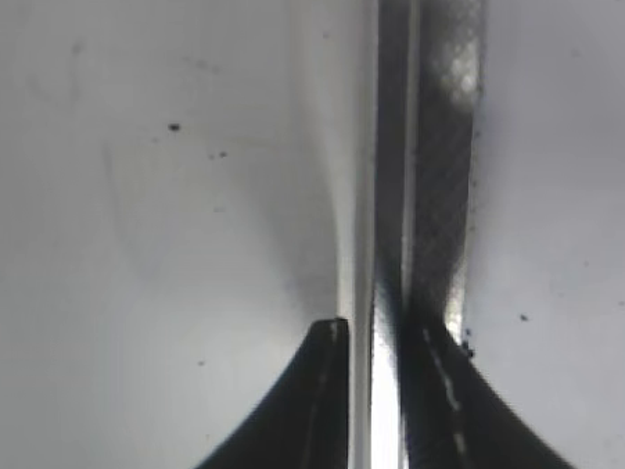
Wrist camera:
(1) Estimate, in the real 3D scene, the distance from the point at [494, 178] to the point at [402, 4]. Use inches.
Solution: approximately 1.1 inches
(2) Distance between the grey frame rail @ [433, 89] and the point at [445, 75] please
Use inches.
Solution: approximately 0.1 inches
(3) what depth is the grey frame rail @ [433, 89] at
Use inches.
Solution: approximately 3.8 inches
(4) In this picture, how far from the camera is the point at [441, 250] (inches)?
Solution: approximately 4.2 inches
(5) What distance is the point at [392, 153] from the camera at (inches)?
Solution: approximately 3.9 inches
